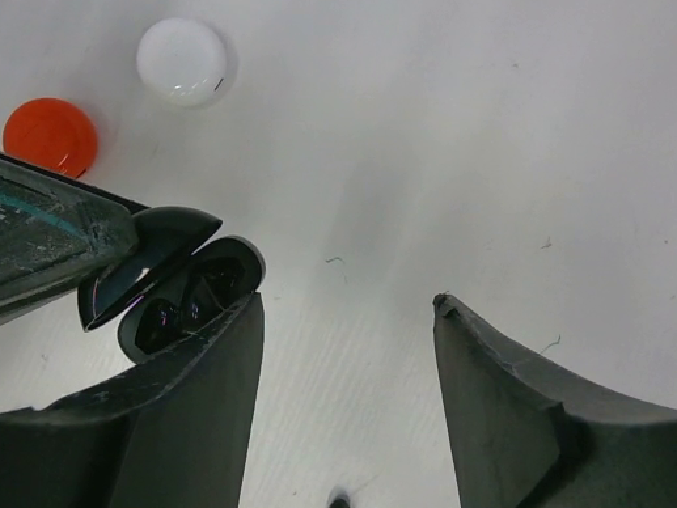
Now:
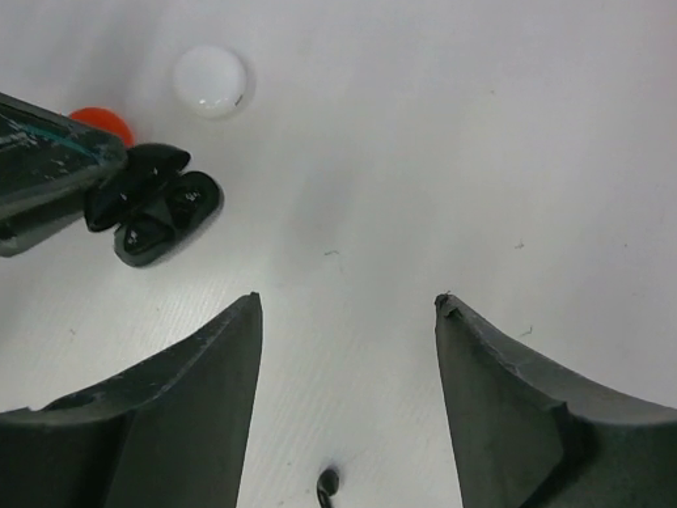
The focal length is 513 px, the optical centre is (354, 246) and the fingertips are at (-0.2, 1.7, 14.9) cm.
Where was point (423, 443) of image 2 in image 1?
[439, 465]
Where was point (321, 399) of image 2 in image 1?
[328, 424]
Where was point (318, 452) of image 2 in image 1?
[326, 480]
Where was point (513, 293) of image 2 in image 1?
[541, 300]
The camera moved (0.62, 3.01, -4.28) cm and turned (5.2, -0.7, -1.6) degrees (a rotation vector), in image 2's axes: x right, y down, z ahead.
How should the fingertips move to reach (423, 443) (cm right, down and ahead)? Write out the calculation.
Same point in image 1: (439, 465)
Lens distortion: small
Without the rotation = (439, 465) rotated by (-5.2, 0.7, 1.6) degrees = (442, 525)
Disparity in y = 525 - 443 = 82 px
Pixels from centre = 525 - 246 = 279 px
Depth = (focal length · move down - pixels from centre · move ahead) / disparity = (513 · 3.01 - 279 · (-4.28)) / 82 = (1544.13 - (-1194.12)) / 82 = 2738.25 / 82 = 33.4 cm
Right of the camera = (x - centre x) · depth / focal length = (423 - 354) · 33.4 / 513 = 4.5 cm
Down from the camera = (y - centre y) · depth / focal length = (443 - 246) · 33.4 / 513 = 12.8 cm
Offset = (right, down, depth) - fingertips = (4.5, 12.8, 33.4) - (-0.2, 1.7, 14.9) = (4.7, 11.1, 18.5) cm
If I closed now, would that point be between the fingertips? no
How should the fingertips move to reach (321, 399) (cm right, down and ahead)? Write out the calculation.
Same point in image 1: (328, 424)
Lens distortion: small
Without the rotation = (328, 424) rotated by (-5.2, 0.7, 1.6) degrees = (328, 477)
Disparity in y = 477 - 399 = 78 px
Pixels from centre = 477 - 246 = 231 px
Depth = (focal length · move down - pixels from centre · move ahead) / disparity = (513 · 3.01 - 231 · (-4.28)) / 78 = (1544.13 - (-988.68)) / 78 = 2532.81 / 78 = 32.5 cm
Right of the camera = (x - centre x) · depth / focal length = (321 - 354) · 32.5 / 513 = -2.1 cm
Down from the camera = (y - centre y) · depth / focal length = (399 - 246) · 32.5 / 513 = 9.7 cm
Offset = (right, down, depth) - fingertips = (-2.1, 9.7, 32.5) - (-0.2, 1.7, 14.9) = (-1.9, 8.0, 17.6) cm
If I closed now, would that point be between the fingertips? no
